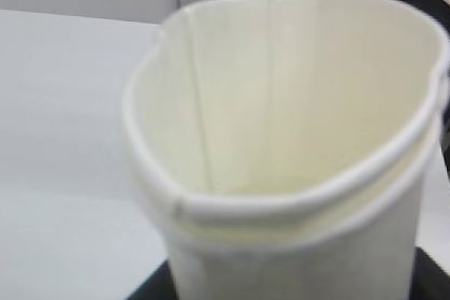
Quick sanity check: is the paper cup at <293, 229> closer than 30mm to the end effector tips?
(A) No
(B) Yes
(A) No
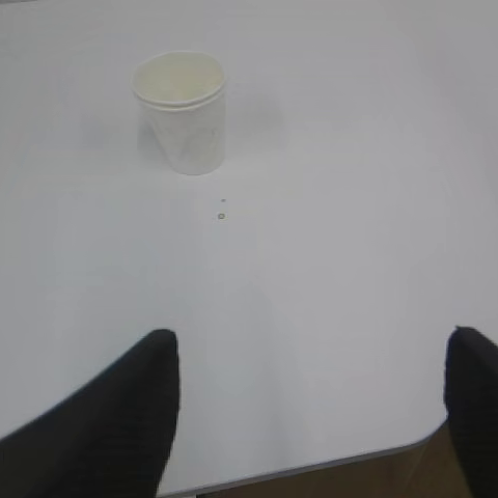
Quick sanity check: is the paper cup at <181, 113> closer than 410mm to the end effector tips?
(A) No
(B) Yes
(B) Yes
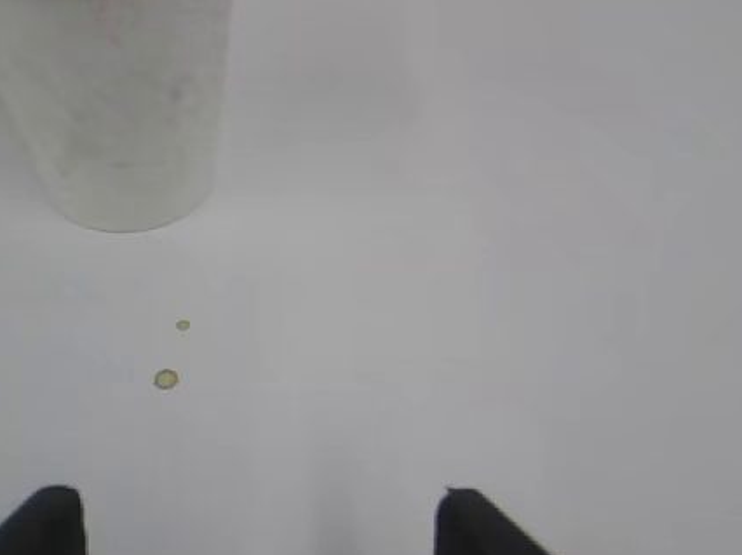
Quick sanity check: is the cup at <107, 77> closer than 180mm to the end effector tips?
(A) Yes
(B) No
(A) Yes
